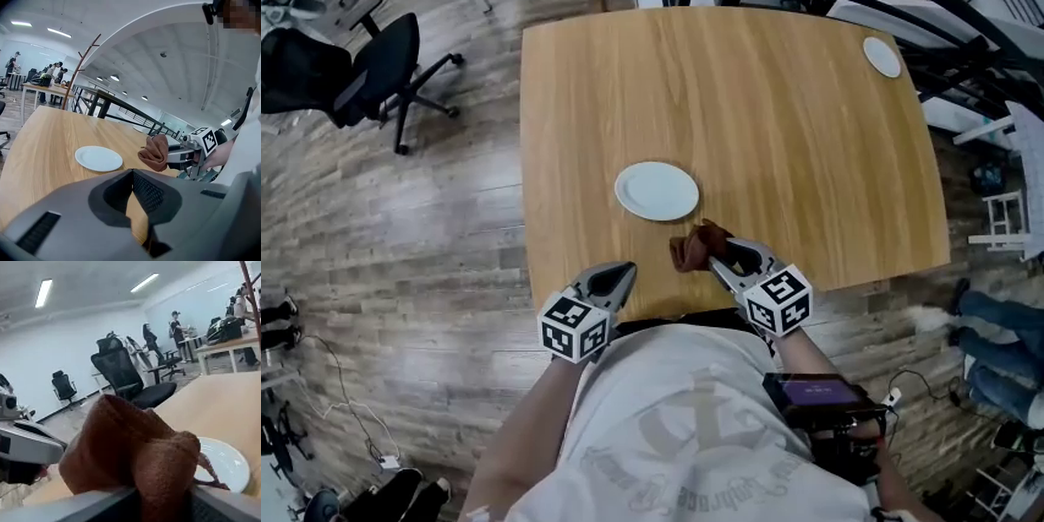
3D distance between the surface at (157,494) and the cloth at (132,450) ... 2.9 centimeters
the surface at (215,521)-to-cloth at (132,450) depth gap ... 4.3 centimeters
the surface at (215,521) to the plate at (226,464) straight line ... 21.3 centimeters
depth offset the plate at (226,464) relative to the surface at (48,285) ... -315.4 centimeters
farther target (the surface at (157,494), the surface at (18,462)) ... The surface at (18,462)
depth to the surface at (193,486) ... 8.9 centimeters
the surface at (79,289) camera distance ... 522.1 centimeters
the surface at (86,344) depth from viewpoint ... 560.5 centimeters
